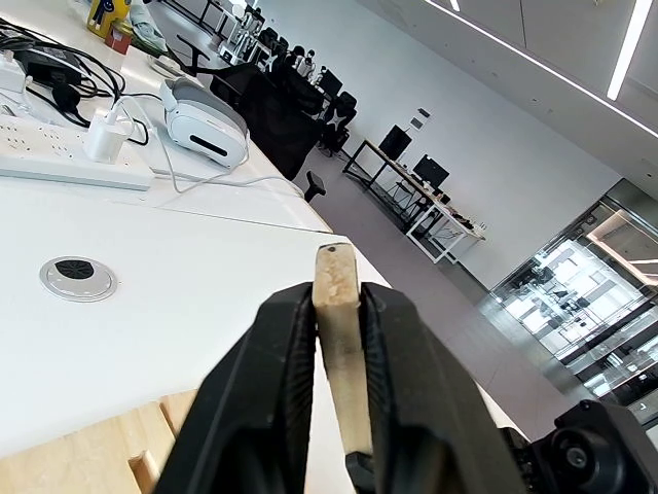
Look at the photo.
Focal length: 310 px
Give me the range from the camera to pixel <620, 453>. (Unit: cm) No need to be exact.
14 cm
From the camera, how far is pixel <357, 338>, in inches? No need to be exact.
3 in
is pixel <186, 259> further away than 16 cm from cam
yes
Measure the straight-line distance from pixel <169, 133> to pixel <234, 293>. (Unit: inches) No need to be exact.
16 in
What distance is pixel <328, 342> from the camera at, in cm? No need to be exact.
9 cm
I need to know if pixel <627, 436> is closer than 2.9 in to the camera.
no
